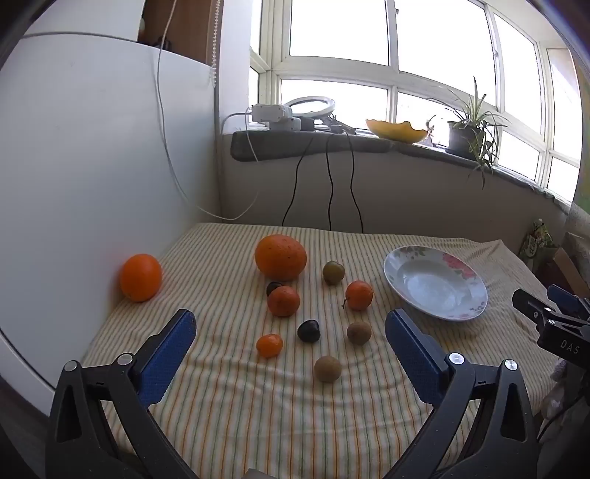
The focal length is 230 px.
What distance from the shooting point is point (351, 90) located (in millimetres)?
1056

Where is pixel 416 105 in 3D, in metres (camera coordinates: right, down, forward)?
(0.764, -0.839, 1.024)

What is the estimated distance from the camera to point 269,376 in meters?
0.189

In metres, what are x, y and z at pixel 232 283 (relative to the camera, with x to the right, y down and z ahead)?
(-0.084, 0.057, 0.315)

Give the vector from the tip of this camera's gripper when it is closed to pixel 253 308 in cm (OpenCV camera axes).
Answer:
(-4.7, 4.7, 14.5)

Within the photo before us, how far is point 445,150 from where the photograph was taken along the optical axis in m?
0.584

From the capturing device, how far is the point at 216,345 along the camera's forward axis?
22.2 cm

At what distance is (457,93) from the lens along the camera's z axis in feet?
2.920

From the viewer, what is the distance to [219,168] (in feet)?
1.920

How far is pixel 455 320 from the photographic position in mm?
203

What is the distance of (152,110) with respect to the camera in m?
0.278

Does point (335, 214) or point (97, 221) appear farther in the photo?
point (335, 214)

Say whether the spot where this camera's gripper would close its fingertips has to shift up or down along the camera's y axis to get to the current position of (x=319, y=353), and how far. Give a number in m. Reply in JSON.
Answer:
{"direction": "down", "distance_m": 0.079}

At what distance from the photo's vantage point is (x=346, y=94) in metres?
1.073

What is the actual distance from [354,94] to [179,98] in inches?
43.40

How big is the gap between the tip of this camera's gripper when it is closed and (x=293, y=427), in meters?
0.121

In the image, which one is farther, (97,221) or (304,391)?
(97,221)

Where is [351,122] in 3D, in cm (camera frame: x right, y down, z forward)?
(35.7, -71.8, 115.8)

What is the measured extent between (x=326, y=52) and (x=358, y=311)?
4.451 ft

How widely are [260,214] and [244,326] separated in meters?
0.412

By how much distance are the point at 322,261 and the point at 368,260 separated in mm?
83

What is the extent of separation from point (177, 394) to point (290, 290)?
0.173 meters

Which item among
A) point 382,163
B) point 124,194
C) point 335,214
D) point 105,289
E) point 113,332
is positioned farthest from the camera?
point 335,214

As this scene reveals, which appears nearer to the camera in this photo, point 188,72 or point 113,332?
point 113,332

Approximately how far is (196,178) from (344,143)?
1.214 feet

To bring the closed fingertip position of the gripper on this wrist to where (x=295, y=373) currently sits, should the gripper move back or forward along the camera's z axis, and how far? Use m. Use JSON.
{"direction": "forward", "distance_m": 0.064}

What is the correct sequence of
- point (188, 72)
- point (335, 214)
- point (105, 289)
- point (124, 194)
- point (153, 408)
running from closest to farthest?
point (153, 408) → point (105, 289) → point (124, 194) → point (188, 72) → point (335, 214)
